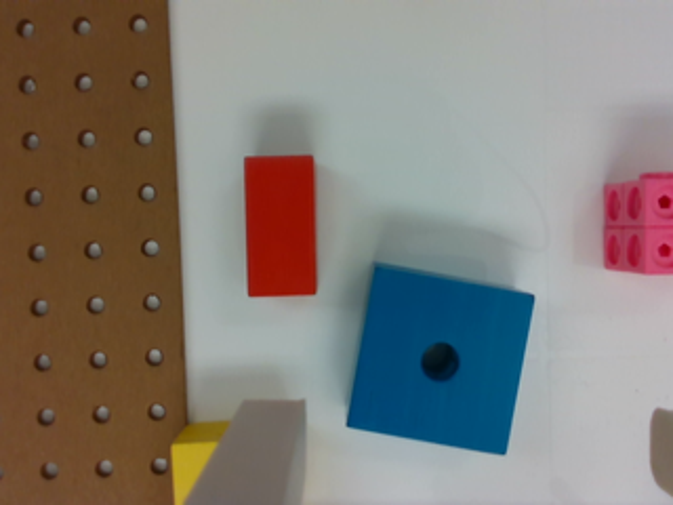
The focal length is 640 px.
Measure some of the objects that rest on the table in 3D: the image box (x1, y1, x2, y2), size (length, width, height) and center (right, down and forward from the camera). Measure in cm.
blue block with hole: [347, 265, 534, 454], [6.8, 6.7, 2.9], [4.3, 4.4, 28.1] cm
red rectangular block: [604, 183, 627, 227], [1.8, 0.4, 1.8], [12.2, -2.1, 28.5] cm
red rectangular block: [604, 227, 627, 271], [1.8, 0.5, 1.8], [12.2, -0.2, 28.6] cm

